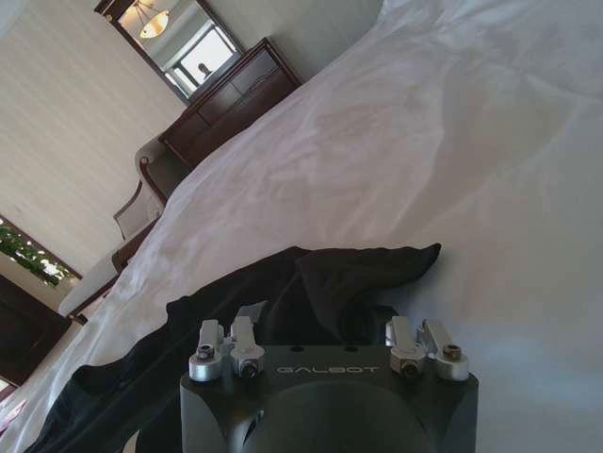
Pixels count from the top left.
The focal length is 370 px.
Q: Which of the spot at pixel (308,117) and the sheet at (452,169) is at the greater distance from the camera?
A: the spot at pixel (308,117)
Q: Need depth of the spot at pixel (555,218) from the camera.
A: 18.2 centimeters
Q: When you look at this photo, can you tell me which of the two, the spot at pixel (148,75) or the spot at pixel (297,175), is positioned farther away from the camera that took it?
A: the spot at pixel (148,75)
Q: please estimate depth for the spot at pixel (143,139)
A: 338.6 centimeters
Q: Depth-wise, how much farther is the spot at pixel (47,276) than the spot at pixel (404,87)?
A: 447.8 centimeters
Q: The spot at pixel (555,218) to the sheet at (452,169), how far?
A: 13.1 centimeters
